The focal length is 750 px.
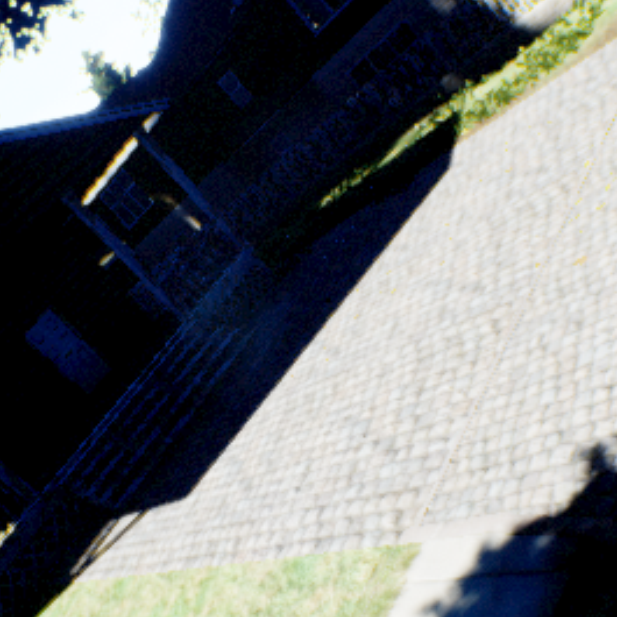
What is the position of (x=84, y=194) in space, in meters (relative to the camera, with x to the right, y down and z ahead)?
(-5.46, -2.64, 18.34)

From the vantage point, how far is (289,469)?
840 cm

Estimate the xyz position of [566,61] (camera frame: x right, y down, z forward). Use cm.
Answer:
(435, -406, 1391)

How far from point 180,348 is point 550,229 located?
8734mm

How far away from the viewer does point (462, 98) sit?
59.6 feet

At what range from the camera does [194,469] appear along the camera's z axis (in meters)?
11.0

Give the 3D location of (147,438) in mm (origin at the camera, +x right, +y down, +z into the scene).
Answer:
(-2916, 2394, 13061)

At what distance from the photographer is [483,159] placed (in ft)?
42.2

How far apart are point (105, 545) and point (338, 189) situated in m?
12.9

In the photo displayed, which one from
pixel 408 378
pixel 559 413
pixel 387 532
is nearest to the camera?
pixel 559 413

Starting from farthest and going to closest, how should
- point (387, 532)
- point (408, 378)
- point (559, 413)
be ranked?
point (408, 378) → point (387, 532) → point (559, 413)

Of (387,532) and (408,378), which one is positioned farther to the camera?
(408,378)

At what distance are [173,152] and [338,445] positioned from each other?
29.5 metres

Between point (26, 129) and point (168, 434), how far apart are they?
6198 mm

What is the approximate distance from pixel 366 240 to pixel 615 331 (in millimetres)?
8708

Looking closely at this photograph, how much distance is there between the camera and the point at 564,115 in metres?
11.5

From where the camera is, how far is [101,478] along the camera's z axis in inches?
486

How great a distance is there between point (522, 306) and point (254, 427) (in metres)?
4.48

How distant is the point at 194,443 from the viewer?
1211cm

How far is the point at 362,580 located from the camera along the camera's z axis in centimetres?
563

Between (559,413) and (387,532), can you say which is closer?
(559,413)

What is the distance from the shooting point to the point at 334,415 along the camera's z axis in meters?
8.73
